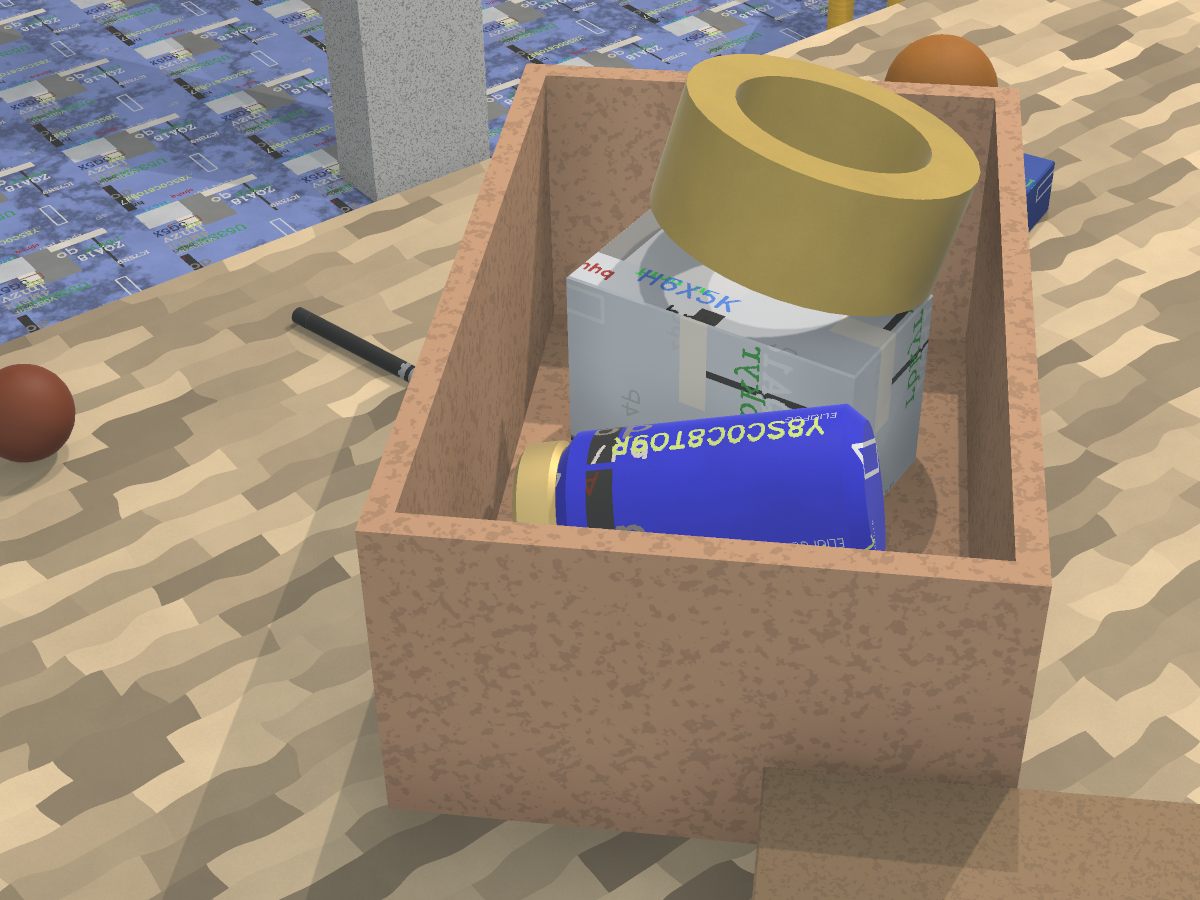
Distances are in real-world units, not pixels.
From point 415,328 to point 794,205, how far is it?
0.799 feet

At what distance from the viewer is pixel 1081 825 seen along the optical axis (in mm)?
574

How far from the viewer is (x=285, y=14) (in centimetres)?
273.9

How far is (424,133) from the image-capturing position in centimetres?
231.0

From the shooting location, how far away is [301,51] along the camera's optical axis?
264.7 centimetres

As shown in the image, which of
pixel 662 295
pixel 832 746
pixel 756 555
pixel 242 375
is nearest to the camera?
pixel 756 555

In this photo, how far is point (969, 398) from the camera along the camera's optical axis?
79.2 centimetres

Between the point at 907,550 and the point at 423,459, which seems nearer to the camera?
the point at 423,459

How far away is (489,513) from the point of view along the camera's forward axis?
29.01 inches

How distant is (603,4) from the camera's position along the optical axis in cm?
275.0

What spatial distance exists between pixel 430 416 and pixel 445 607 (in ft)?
0.220

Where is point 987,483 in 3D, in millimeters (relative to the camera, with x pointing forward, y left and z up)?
(671, -134, -12)

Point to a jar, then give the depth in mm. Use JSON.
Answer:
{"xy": [715, 479], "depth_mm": 630}

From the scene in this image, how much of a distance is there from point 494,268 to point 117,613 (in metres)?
0.189

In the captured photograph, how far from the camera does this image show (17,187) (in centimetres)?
236.8

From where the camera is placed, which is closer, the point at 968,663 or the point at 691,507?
the point at 968,663

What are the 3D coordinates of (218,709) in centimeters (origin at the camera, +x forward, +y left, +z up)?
(67.9, 13.3, -9.1)

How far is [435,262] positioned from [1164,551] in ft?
1.177
